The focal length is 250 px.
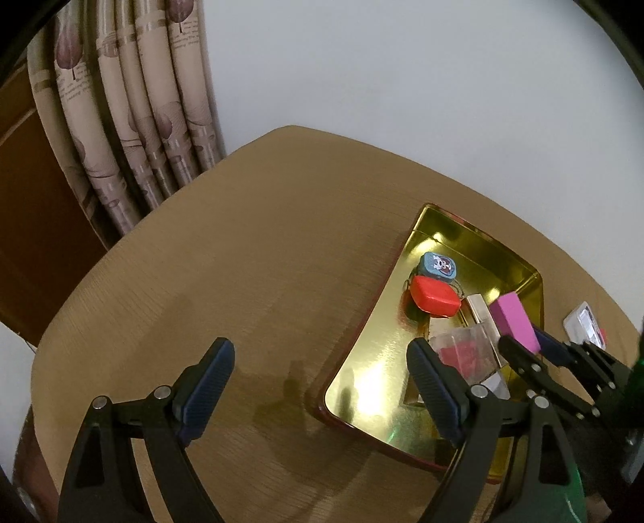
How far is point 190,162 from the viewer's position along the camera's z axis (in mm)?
625

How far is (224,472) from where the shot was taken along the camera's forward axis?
13.1 centimetres

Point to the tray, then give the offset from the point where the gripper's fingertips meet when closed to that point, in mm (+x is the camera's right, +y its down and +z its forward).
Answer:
[370,362], offset (42, 38, 58)

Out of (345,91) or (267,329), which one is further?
(345,91)

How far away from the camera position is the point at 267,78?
0.42 metres

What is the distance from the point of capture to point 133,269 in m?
0.23

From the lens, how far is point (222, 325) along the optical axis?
0.20 metres

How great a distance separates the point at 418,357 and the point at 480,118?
15.69 inches

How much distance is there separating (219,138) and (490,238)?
76.2cm

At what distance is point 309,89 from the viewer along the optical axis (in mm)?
400

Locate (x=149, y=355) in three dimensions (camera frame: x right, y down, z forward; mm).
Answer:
(-156, 76, 180)

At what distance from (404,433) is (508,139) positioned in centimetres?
42.9

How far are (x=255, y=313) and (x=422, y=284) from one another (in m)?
0.15

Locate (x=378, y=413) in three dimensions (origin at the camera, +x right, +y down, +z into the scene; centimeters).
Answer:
(4.6, 10.8, 16.5)

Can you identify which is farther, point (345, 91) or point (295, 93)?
point (295, 93)

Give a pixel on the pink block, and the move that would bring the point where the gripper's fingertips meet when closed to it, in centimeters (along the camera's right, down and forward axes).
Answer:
(514,320), offset (18.1, 0.9, 4.2)

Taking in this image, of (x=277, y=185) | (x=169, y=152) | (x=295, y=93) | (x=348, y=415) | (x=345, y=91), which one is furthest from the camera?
(x=169, y=152)

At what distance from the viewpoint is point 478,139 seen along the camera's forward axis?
300 mm

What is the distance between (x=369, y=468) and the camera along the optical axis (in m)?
0.14
